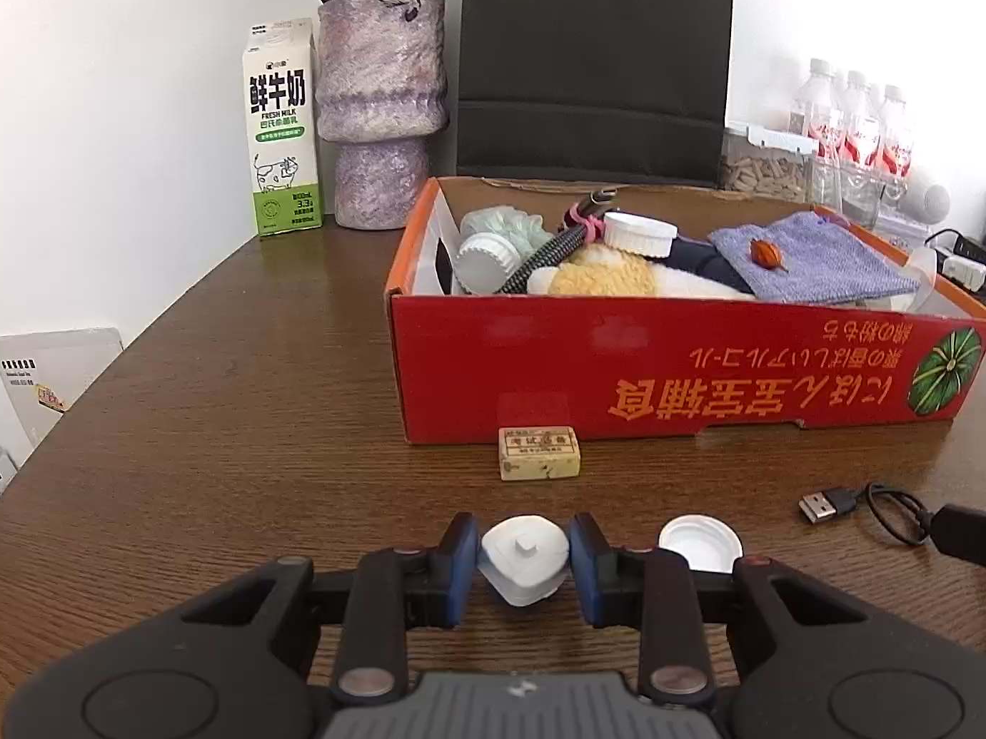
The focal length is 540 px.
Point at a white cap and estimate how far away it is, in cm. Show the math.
Position in the image: (487, 260)
Endpoints: (463, 285), (505, 238)
Span in the image = √((505 - 463)² + (285 - 238)²) = 63 px
True span ≈ 3.9 cm
Depth = focal length · true span / span in the image = 540 · 3.9 / 63 = 33.4 cm
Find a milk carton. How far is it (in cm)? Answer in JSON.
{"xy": [277, 57], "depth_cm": 40.6}
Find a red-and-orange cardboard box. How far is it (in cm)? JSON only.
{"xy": [598, 366], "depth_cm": 20.7}
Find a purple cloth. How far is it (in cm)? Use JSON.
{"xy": [832, 266], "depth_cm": 27.2}
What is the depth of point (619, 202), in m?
0.391
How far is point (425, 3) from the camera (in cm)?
38.8
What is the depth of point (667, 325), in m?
0.198
